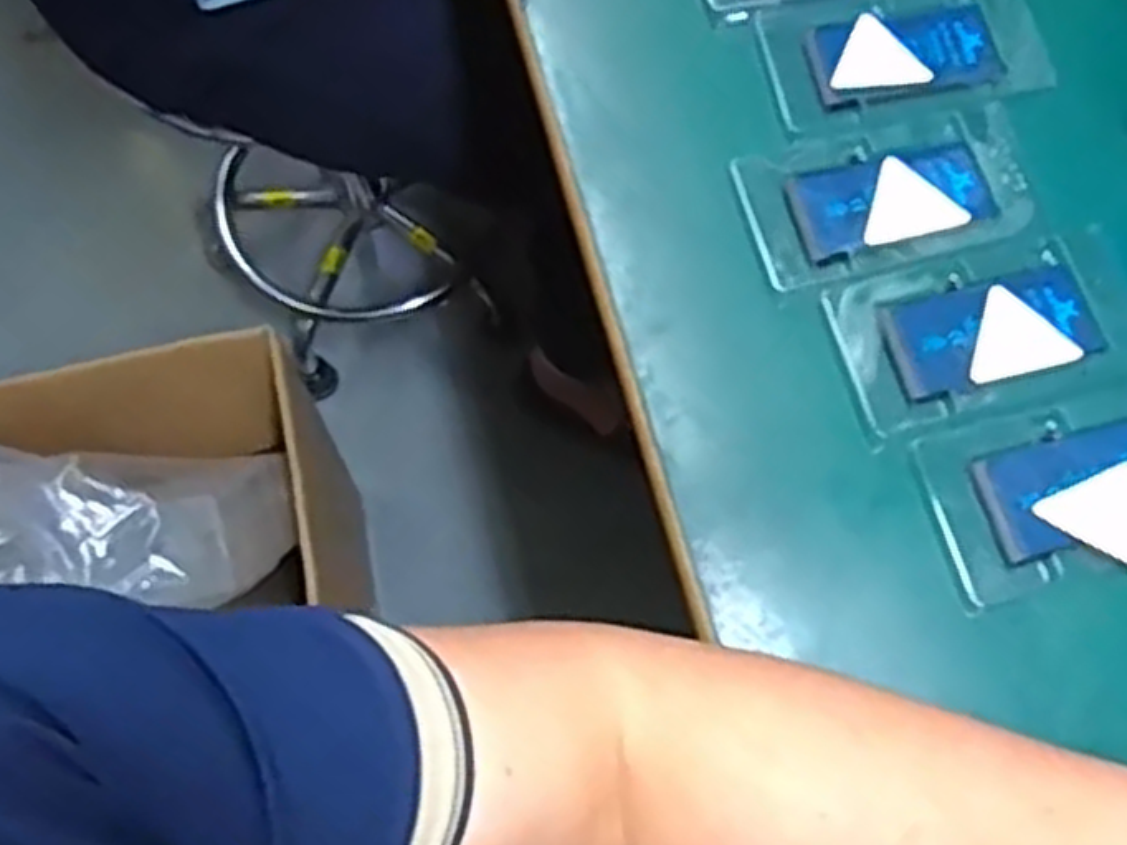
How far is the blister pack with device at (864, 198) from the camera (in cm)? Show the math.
Edges: (748, 229), (1022, 167)
True size ≈ 12.6 cm
Size in pixels = sqrt((1022 - 748)^2 + (229 - 167)^2) = 281 px
Focal length ≈ 1170 px
Depth = focal length * true size / size in pixels = 1170 * 12.6 / 281 = 52.5 cm
